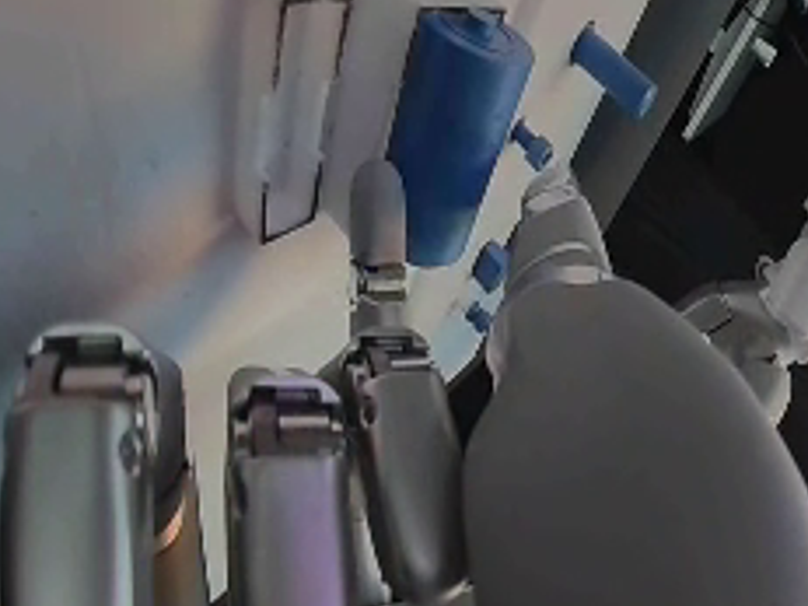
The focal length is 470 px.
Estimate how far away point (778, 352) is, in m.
0.292
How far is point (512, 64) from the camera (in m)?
0.109
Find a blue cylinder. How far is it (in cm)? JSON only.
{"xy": [459, 127], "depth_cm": 11.5}
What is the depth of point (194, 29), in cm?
8.0
